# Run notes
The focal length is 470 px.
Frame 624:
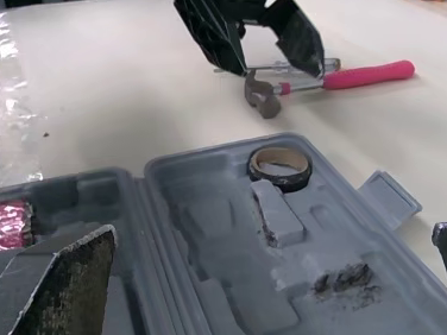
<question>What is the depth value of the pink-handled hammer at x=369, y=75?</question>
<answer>About 45.4cm.</answer>
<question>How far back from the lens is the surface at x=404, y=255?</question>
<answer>About 24.4cm.</answer>
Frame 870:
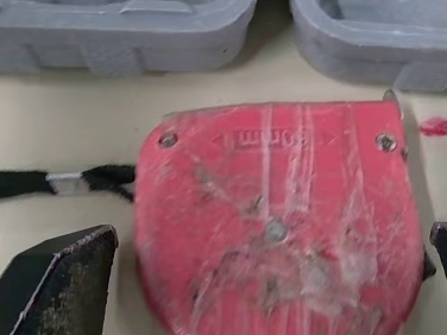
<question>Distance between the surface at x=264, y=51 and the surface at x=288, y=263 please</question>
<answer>About 6.4cm.</answer>
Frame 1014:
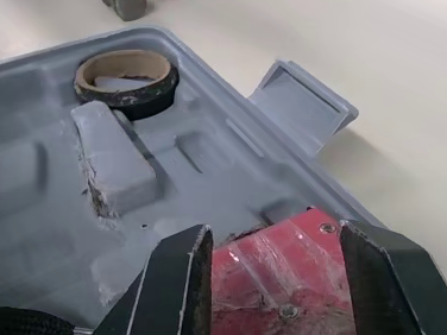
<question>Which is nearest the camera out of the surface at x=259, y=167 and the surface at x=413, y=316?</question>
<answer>The surface at x=413, y=316.</answer>
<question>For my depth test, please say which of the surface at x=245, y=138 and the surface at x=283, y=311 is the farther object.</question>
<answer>The surface at x=245, y=138.</answer>
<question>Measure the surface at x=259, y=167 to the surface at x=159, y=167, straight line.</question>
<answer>About 3.9cm.</answer>
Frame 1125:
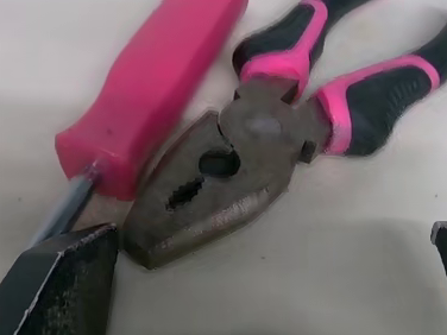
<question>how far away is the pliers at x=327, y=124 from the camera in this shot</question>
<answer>About 11.2cm.</answer>
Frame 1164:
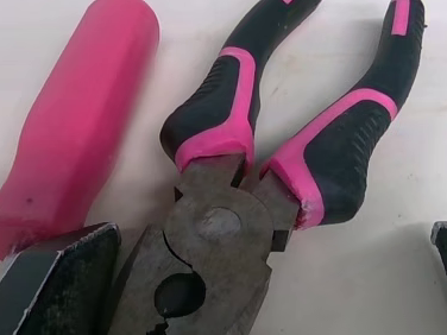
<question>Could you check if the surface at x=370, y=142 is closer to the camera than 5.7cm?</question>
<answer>No.</answer>
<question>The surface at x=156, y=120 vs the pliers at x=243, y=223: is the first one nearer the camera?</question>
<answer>No.</answer>
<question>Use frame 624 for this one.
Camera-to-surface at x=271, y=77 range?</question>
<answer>About 42.2cm.</answer>
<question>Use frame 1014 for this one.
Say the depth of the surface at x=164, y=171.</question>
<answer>About 18.4cm.</answer>
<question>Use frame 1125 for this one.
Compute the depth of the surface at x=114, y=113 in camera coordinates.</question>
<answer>About 10.7cm.</answer>
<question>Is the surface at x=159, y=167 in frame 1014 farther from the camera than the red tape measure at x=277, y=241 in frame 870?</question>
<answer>Yes.</answer>
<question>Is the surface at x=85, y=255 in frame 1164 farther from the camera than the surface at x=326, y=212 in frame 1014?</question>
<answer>No.</answer>
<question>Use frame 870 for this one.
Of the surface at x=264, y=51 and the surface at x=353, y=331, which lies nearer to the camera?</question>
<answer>The surface at x=353, y=331.</answer>
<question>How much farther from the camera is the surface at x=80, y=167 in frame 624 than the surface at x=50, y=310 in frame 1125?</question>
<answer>28.9cm.</answer>
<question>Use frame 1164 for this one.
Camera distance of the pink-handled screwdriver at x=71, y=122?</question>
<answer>About 10.0cm.</answer>
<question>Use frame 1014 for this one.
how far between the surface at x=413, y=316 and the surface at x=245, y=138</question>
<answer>About 13.3cm.</answer>
